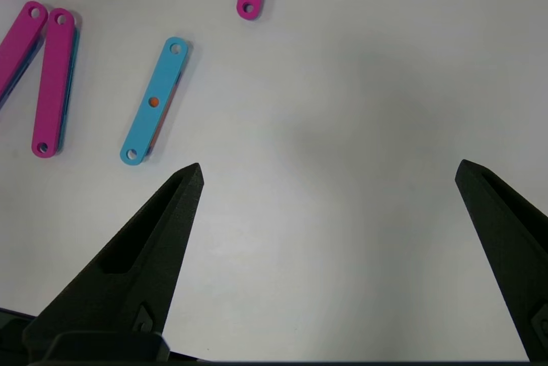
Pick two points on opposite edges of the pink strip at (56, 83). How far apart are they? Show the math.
Physical span: about 2.3 cm
Edge pixels: (40, 81), (67, 85)
Span in the image = sqrt((67 - 40)^2 + (85 - 81)^2) = 27 px
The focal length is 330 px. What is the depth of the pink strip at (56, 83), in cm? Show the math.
Distance = focal length * physical span / span in the image = 330 * 2.3 / 27 = 28.1 cm
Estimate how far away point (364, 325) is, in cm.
32.1
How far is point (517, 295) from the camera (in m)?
0.092
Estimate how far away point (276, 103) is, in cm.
30.5
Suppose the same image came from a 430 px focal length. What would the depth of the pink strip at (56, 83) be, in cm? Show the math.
Distance = focal length * physical span / span in the image = 430 * 2.3 / 27 = 36.6 cm
